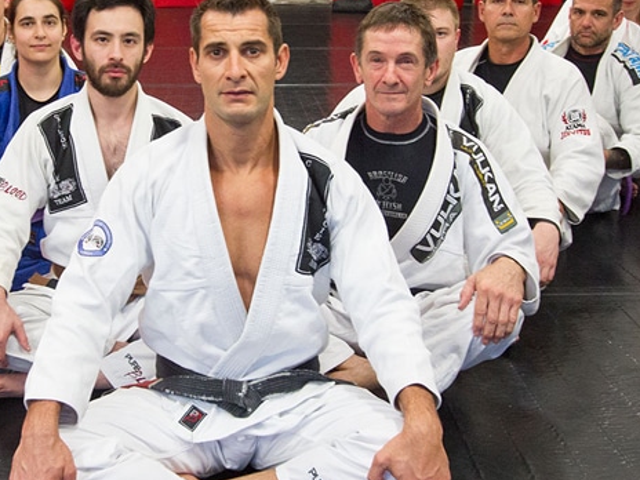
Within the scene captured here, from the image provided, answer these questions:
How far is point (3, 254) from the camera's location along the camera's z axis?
7.97ft

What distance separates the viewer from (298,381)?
2.07 metres

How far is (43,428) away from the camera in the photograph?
1.73 metres

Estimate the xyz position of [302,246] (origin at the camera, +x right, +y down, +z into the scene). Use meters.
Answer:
(-0.04, 0.01, 2.00)

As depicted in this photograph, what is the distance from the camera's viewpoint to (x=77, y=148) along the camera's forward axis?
2617 mm

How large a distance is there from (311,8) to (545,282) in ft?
34.3

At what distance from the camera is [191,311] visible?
200 cm

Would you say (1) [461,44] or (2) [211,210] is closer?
(2) [211,210]

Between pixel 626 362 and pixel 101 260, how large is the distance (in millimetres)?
1631

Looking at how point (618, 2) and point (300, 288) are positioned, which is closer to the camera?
point (300, 288)

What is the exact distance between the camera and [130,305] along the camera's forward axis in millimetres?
2737

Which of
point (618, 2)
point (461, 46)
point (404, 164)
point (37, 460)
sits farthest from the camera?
point (461, 46)

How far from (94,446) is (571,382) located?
1.43 meters

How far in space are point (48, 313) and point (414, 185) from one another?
107cm

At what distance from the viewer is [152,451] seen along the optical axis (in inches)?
78.2

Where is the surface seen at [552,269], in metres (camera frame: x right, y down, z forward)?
(0.65, 0.08, 2.81)

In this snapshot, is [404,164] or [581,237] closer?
[404,164]

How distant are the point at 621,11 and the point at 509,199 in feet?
7.75

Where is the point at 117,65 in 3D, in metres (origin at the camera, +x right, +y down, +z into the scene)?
(-0.55, -0.48, 2.65)

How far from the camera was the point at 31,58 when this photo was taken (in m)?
3.00

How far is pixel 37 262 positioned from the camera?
10.00 feet

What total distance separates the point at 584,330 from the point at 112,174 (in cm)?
152

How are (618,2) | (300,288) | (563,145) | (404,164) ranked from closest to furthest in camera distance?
(300,288) < (404,164) < (563,145) < (618,2)
